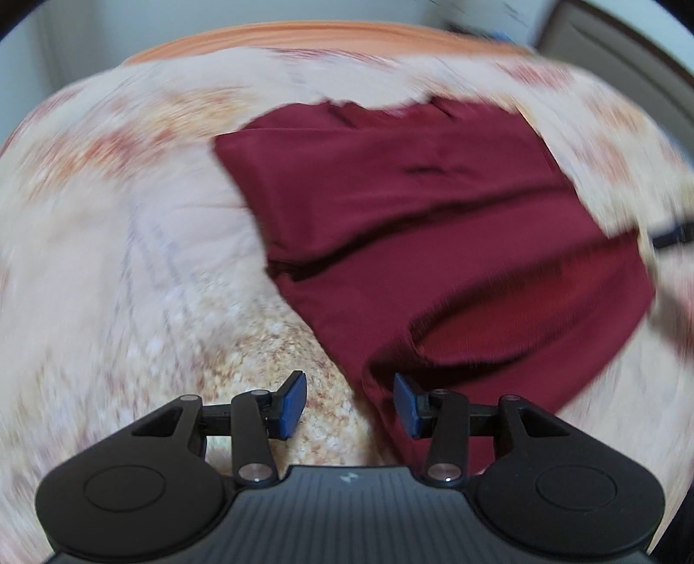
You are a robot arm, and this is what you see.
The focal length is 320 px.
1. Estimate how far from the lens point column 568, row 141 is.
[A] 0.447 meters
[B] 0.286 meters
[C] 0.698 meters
[A] 0.447 meters
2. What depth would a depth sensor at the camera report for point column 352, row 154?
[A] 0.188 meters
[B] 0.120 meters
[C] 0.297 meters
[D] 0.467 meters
[C] 0.297 meters
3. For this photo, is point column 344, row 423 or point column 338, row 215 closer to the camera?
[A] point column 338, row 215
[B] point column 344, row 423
[B] point column 344, row 423
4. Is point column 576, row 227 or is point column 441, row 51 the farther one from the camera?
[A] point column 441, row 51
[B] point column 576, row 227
[A] point column 441, row 51
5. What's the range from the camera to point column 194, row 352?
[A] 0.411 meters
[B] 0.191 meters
[B] 0.191 meters
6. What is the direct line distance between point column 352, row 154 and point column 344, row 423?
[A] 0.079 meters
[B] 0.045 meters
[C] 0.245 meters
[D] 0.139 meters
[C] 0.245 meters
